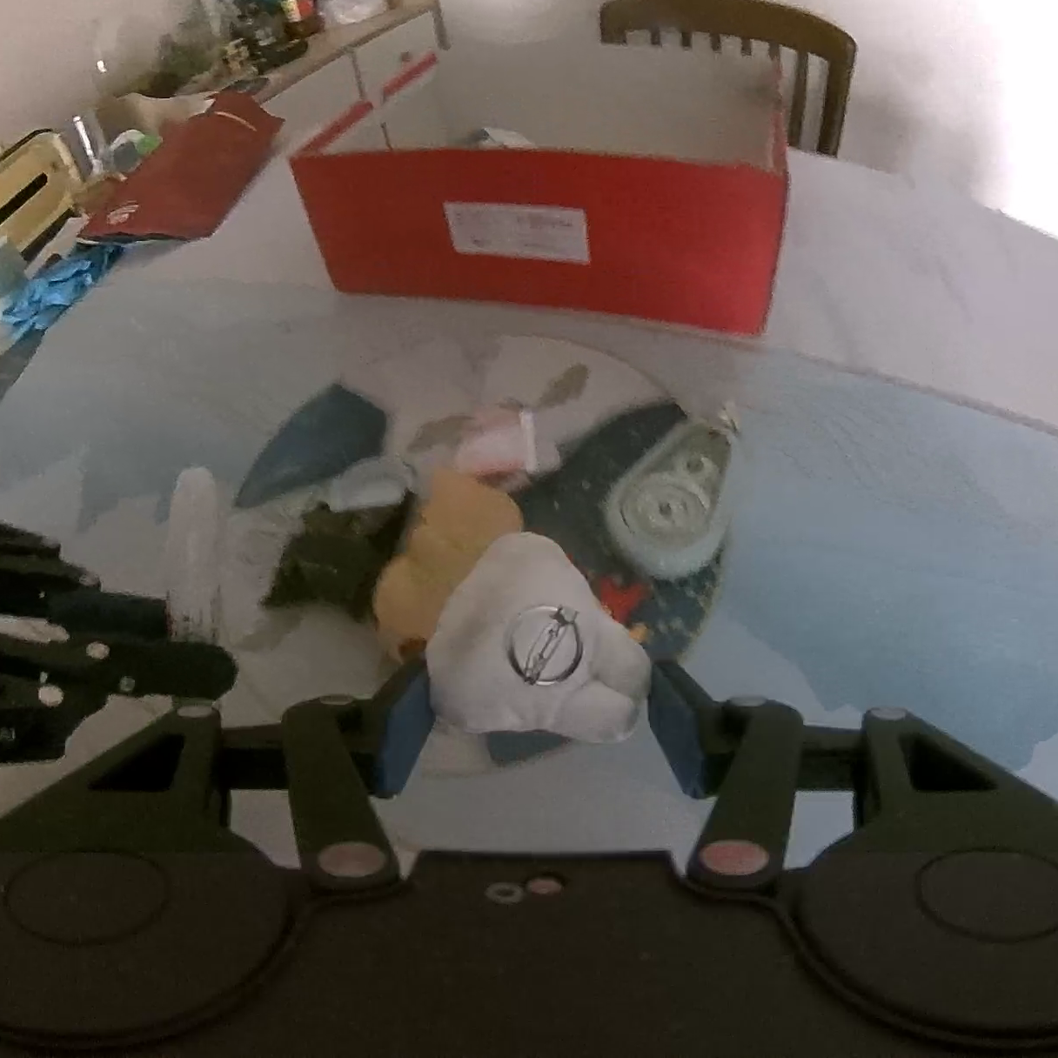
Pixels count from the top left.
<question>Would it be wrong to call the red box seen at column 644, row 204 the smaller one compared with the white plush?</question>
<answer>yes</answer>
<question>Would the gripper need to open less wide for the white plush than for the red box seen at column 644, row 204?</question>
<answer>yes</answer>
